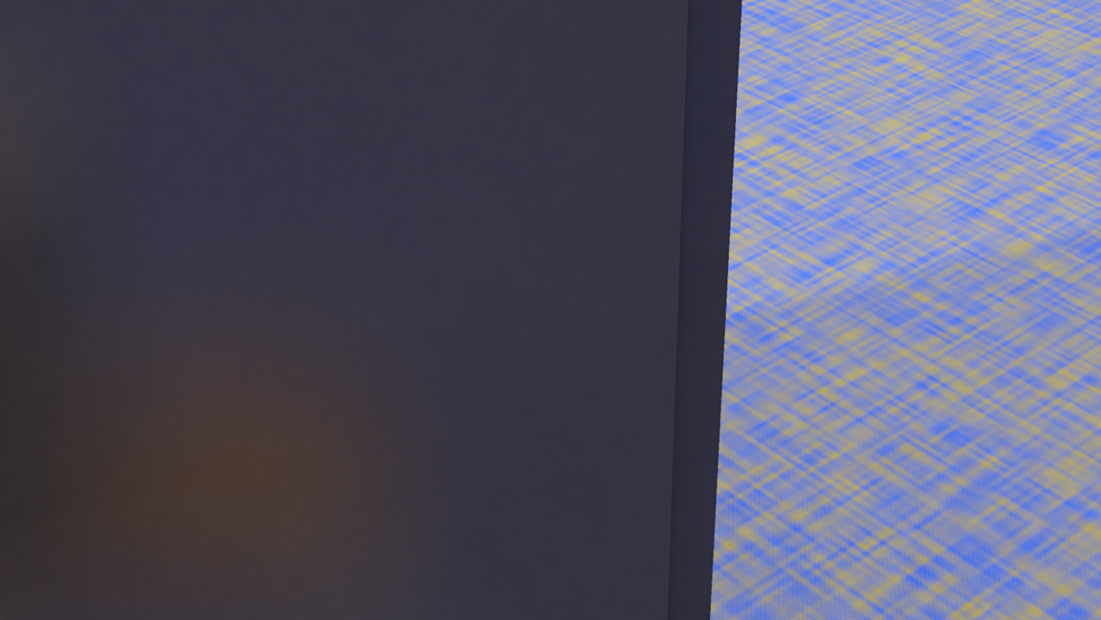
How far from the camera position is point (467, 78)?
0.245 m

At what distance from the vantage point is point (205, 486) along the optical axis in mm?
288

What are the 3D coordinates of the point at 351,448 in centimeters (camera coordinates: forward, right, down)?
(28.2, -3.0, 2.1)

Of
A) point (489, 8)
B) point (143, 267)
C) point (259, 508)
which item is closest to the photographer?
point (489, 8)

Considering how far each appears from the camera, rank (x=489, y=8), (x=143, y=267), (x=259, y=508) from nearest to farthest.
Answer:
(x=489, y=8) < (x=143, y=267) < (x=259, y=508)

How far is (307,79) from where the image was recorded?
9.71 inches

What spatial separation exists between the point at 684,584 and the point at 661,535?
2.8 centimetres

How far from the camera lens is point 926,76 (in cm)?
114.4

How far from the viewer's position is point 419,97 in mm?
247

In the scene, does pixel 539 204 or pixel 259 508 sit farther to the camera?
pixel 259 508

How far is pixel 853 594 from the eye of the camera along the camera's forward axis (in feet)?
2.488

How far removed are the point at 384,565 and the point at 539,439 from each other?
37mm

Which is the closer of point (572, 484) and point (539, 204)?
point (539, 204)

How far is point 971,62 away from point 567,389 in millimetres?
940

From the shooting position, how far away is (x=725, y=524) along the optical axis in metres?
0.796

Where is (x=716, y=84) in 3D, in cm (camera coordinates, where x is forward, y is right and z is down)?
(25.9, 2.3, -3.2)

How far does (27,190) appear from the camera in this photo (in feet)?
0.852

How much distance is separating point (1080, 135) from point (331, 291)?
88.9cm

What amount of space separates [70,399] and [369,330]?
49mm

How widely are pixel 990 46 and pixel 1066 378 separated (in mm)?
360

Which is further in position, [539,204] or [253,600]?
[253,600]

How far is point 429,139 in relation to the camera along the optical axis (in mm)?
251

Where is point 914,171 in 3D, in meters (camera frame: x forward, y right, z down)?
(1.047, 0.207, -0.079)
